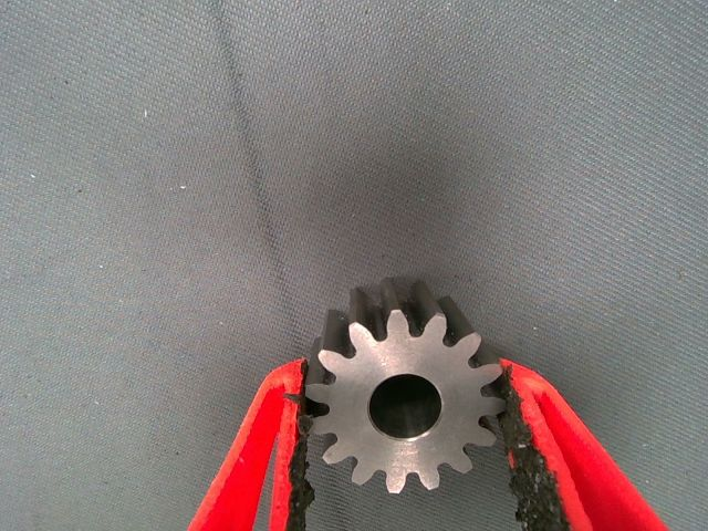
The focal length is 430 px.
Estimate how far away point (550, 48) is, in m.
0.098
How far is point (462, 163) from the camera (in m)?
0.104
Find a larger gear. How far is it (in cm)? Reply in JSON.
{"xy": [404, 398], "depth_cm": 9.4}
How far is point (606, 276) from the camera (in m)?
0.112
